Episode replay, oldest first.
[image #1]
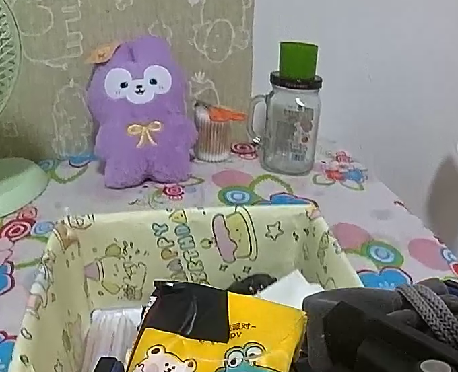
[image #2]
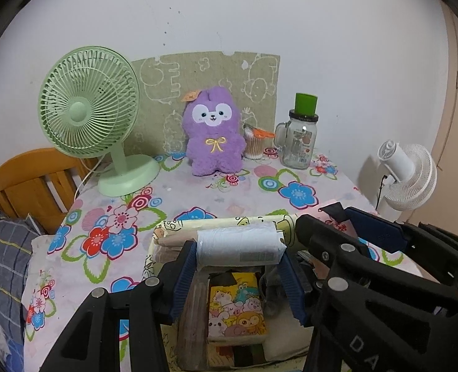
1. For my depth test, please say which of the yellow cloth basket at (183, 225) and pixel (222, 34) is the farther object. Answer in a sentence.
Ranking the yellow cloth basket at (183, 225) and pixel (222, 34) by depth, the farther comes out as pixel (222, 34).
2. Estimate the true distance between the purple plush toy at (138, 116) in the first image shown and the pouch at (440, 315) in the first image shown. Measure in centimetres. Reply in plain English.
Straight-line distance, the purple plush toy at (138, 116) in the first image shown to the pouch at (440, 315) in the first image shown: 47.2 centimetres.
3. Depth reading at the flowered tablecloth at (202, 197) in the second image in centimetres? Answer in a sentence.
The range from the camera to the flowered tablecloth at (202, 197) in the second image is 37.0 centimetres.
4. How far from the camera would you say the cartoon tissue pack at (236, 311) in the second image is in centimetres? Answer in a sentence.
The cartoon tissue pack at (236, 311) in the second image lies at roughly 13.6 centimetres from the camera.
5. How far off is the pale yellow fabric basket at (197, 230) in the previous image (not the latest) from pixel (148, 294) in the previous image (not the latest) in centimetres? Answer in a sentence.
Pixel (148, 294) in the previous image (not the latest) and the pale yellow fabric basket at (197, 230) in the previous image (not the latest) sit about 6.6 centimetres from each other.
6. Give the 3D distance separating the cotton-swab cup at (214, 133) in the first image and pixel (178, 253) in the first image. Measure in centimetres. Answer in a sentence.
From the cotton-swab cup at (214, 133) in the first image to pixel (178, 253) in the first image it is 32.4 centimetres.
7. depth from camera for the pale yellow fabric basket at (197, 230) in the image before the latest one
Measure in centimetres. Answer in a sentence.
From the lens, the pale yellow fabric basket at (197, 230) in the image before the latest one is about 29.8 centimetres away.
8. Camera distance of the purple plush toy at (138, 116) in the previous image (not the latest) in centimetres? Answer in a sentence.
The depth of the purple plush toy at (138, 116) in the previous image (not the latest) is 52.2 centimetres.
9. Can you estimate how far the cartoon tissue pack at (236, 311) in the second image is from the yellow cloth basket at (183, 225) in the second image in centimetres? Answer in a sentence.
A straight line from the yellow cloth basket at (183, 225) in the second image to the cartoon tissue pack at (236, 311) in the second image would be 9.6 centimetres long.
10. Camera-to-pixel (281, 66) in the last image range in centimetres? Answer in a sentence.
Pixel (281, 66) in the last image lies at roughly 43.2 centimetres from the camera.
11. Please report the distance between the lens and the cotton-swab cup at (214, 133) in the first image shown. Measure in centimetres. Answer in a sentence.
From where the picture was taken, the cotton-swab cup at (214, 133) in the first image shown is about 59.9 centimetres away.
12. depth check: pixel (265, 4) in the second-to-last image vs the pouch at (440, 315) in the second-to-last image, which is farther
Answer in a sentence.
Ranking pixel (265, 4) in the second-to-last image and the pouch at (440, 315) in the second-to-last image by depth, the farther comes out as pixel (265, 4) in the second-to-last image.
